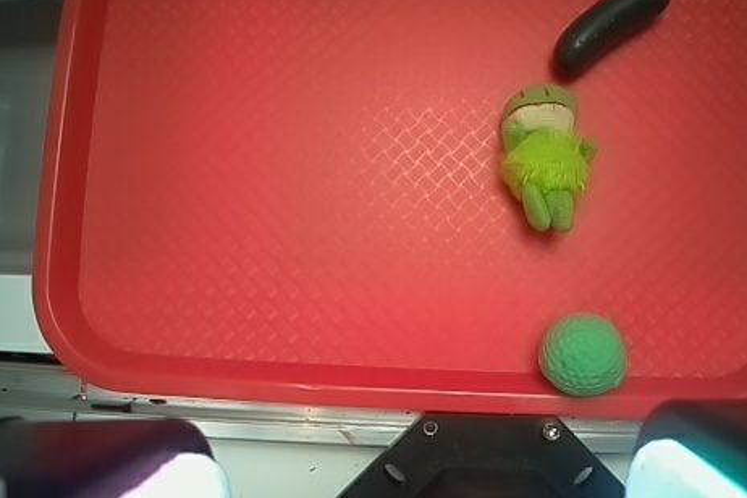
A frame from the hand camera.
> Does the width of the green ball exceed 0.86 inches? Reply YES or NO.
YES
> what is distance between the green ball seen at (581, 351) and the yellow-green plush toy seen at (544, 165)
3.5 inches
